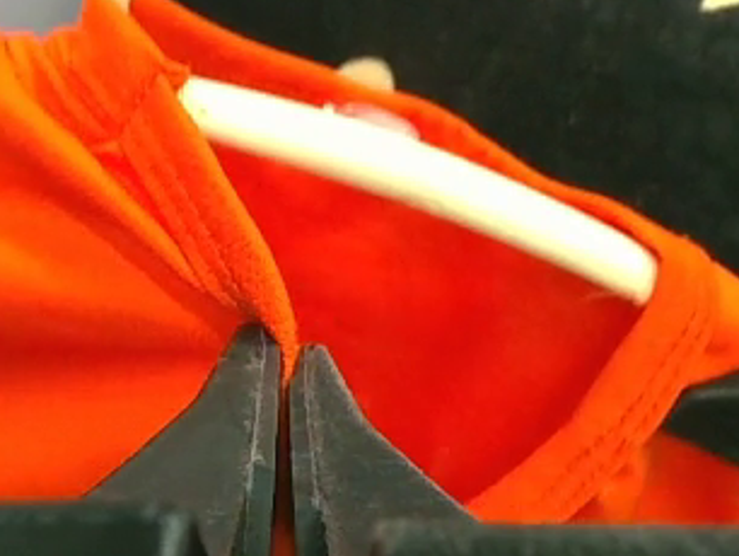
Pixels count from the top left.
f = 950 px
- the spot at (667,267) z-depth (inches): 7
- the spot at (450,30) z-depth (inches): 21
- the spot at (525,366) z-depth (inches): 8
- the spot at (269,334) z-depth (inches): 5
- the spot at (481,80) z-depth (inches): 20
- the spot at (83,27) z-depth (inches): 6
